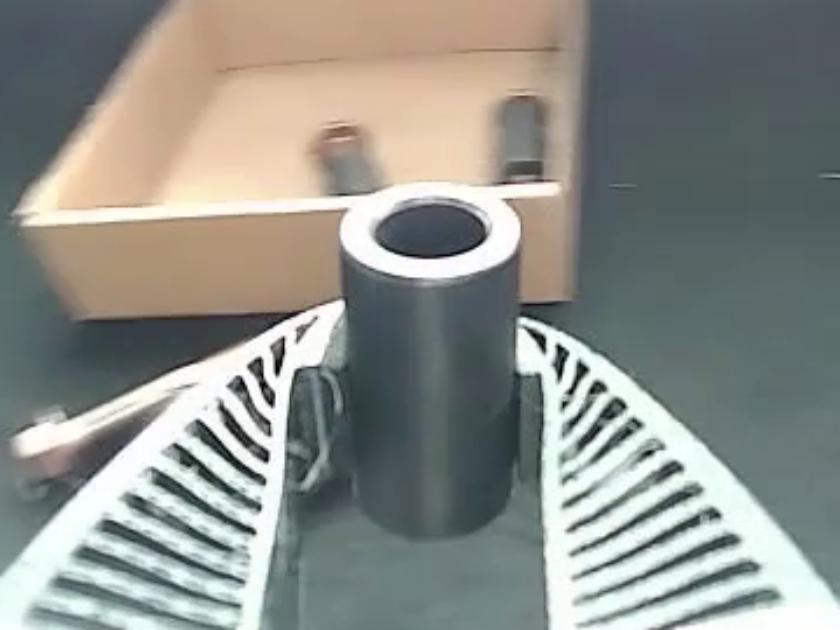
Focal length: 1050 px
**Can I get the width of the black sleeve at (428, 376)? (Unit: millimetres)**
That'd be about 19 mm.

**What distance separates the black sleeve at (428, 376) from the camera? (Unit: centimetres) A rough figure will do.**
Roughly 12 cm from the viewpoint.

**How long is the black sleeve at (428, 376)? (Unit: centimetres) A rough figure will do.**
It's about 4 cm long.

